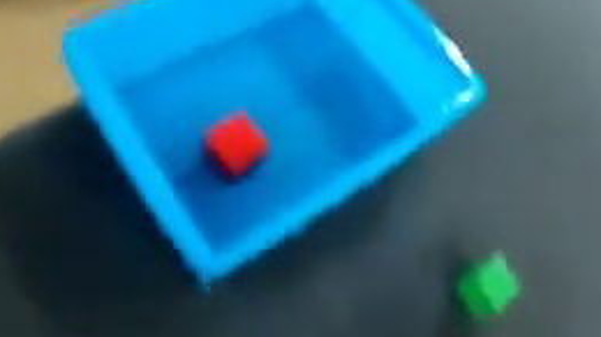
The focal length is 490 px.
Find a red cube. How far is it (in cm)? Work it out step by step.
Location: (234, 141)
Edge pixels: (213, 163), (258, 127)
Size in pixels = √((258 − 213)² + (163 − 127)²) = 58 px
Real size ≈ 3.6 cm
Depth = focal length × real size / size in pixels = 490 × 3.6 / 58 = 30.4 cm
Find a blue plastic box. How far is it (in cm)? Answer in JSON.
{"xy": [301, 38], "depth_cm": 37.8}
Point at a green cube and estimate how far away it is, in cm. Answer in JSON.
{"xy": [491, 285], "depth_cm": 30.0}
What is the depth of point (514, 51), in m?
0.44
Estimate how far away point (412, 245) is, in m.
0.33
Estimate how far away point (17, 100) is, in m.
1.07
